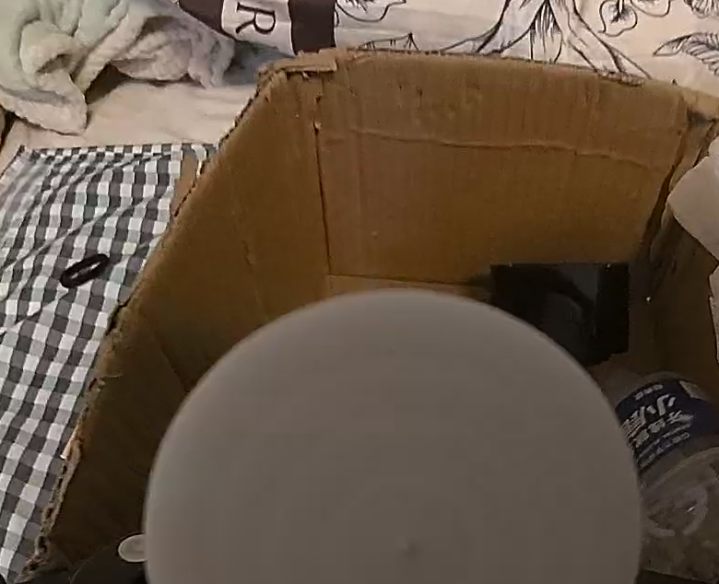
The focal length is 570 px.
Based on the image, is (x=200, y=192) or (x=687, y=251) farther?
(x=687, y=251)

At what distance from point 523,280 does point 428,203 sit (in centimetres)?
6.4

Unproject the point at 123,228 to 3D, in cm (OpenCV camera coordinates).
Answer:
(-16.8, -4.5, 37.9)

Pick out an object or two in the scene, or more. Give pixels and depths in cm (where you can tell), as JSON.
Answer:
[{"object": "grey-white cylinder", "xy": [393, 523], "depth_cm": 5.7}, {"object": "black ring", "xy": [86, 270]}, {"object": "open cardboard box", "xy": [474, 144], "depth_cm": 26.3}, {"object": "plastic bottle", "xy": [686, 450], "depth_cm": 17.0}]

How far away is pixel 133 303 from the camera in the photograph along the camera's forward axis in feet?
0.486

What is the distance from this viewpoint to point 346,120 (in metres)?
0.265

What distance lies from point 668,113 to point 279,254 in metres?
0.194

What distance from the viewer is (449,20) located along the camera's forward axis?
0.390 metres

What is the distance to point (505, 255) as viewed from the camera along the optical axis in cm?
31.1

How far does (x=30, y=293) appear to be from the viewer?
34.2cm

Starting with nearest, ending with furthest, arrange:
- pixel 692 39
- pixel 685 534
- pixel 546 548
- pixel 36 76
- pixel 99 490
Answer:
pixel 546 548 → pixel 99 490 → pixel 685 534 → pixel 692 39 → pixel 36 76

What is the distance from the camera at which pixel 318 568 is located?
2.18 inches

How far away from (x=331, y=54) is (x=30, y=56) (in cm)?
36.6

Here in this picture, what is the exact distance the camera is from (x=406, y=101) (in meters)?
0.253

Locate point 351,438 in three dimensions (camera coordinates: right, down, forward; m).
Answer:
(-0.001, 0.015, 0.058)

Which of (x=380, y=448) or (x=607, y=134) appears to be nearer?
(x=380, y=448)

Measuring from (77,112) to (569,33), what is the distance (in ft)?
1.489

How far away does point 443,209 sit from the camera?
29.5 cm
